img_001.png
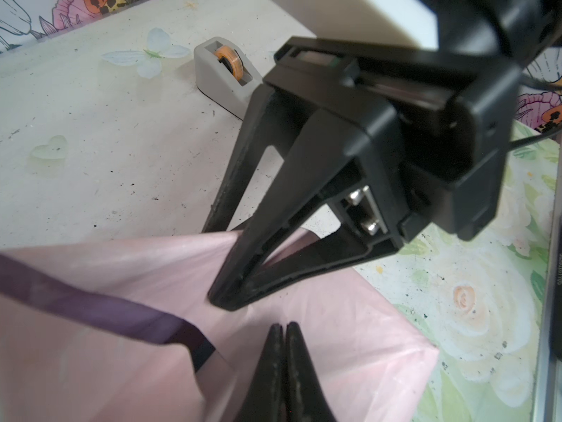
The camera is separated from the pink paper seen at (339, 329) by 10 centimeters.
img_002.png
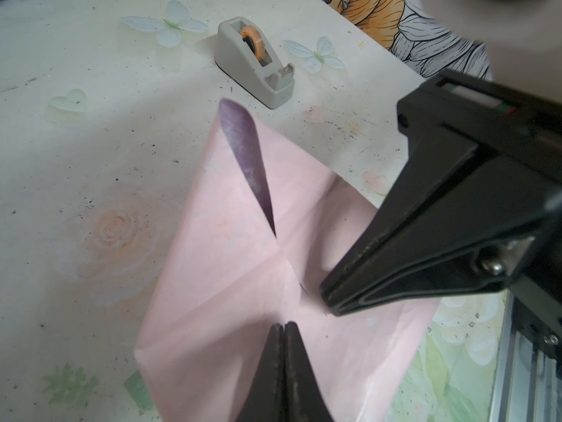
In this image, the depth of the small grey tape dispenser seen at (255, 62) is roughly 31 centimeters.
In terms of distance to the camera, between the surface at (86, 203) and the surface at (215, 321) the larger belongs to the surface at (86, 203).
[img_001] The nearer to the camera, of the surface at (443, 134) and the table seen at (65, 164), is the surface at (443, 134).
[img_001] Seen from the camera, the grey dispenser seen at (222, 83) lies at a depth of 30 centimeters.
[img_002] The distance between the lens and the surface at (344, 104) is 38 centimeters.
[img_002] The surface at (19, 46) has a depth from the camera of 28 centimeters.
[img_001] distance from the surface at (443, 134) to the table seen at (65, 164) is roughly 35 centimeters
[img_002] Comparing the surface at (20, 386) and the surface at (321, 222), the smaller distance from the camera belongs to the surface at (321, 222).
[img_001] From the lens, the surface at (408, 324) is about 10 centimeters away.
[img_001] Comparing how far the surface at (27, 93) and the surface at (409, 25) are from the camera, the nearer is the surface at (409, 25).
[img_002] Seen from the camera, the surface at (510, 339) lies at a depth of 28 centimeters.
